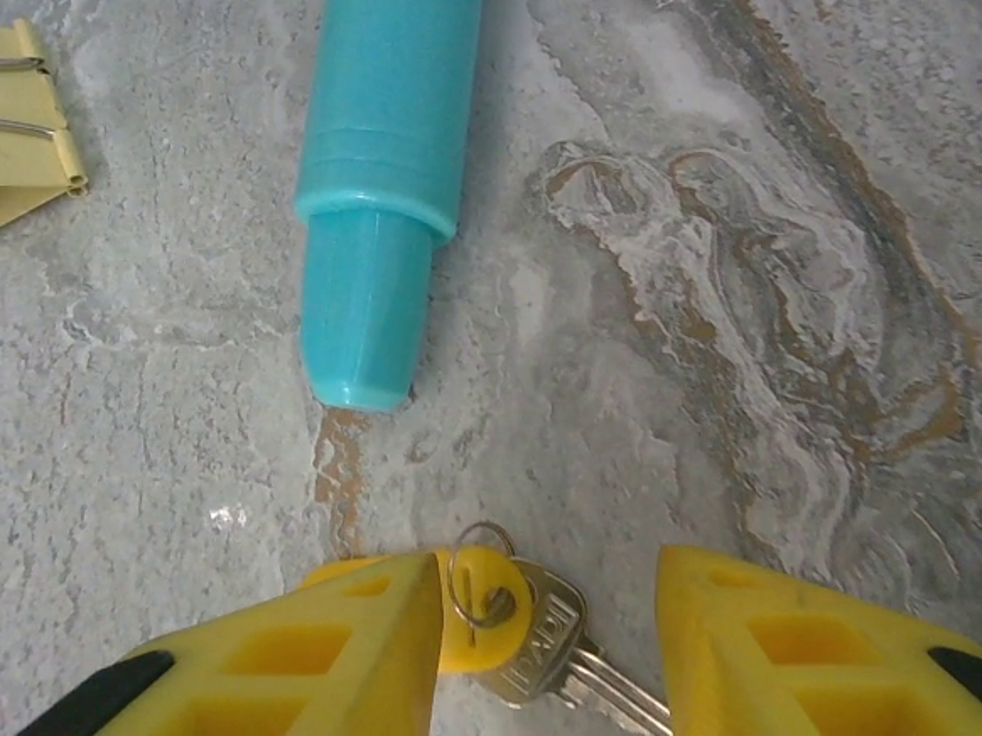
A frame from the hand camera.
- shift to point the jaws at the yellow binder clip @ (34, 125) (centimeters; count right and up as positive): -12.3, +5.0
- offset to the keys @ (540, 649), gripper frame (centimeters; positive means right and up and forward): -0.1, -3.5, +1.7
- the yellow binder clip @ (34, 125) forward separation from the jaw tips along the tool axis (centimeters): 9.5
